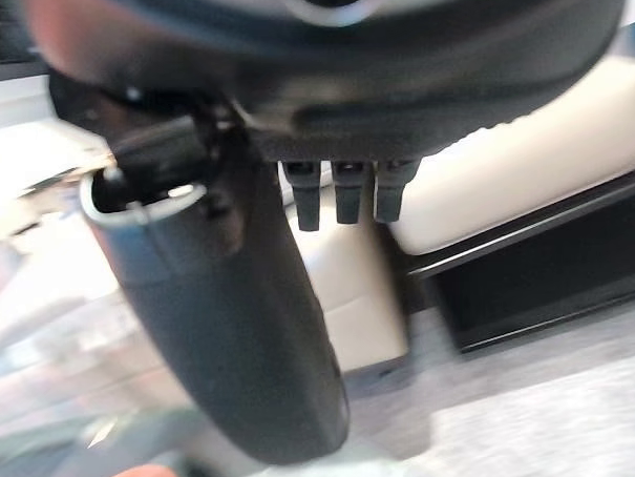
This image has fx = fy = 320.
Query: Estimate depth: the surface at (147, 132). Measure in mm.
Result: Maybe 54 millimetres.
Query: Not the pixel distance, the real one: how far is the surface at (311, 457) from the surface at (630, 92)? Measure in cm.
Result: Somewhere around 53.7 centimetres.
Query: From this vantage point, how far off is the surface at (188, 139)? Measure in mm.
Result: About 53 millimetres.
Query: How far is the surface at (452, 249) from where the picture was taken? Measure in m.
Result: I'd say 0.493 metres.
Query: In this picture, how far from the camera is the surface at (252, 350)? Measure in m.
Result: The depth is 0.066 metres.
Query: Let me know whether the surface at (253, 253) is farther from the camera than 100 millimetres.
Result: No.
